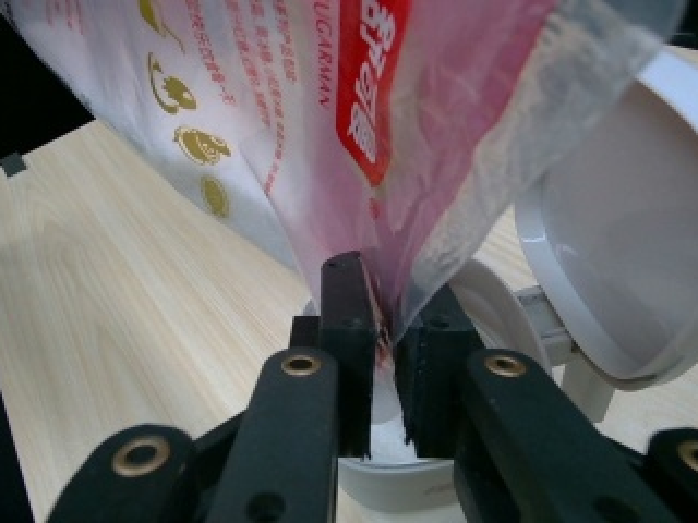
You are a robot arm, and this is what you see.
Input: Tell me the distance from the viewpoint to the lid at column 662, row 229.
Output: 106 mm
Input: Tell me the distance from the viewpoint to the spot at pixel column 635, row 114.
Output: 102 mm
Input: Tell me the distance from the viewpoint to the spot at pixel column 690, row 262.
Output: 99 mm
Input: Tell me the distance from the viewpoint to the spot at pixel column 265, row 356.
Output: 281 mm
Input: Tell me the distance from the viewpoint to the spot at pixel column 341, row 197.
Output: 112 mm
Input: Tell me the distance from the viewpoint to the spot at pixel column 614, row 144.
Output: 114 mm
